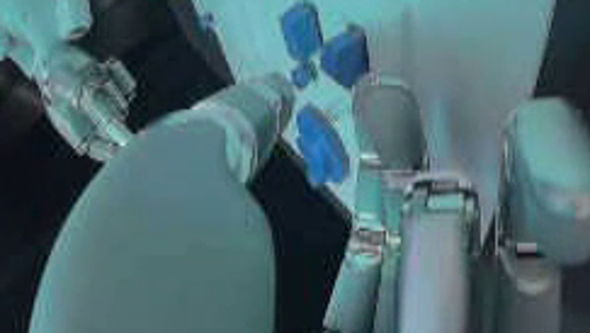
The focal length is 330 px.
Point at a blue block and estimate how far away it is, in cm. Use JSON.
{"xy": [345, 59], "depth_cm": 14.8}
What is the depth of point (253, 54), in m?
0.30
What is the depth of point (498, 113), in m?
0.12
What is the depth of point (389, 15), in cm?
13.5
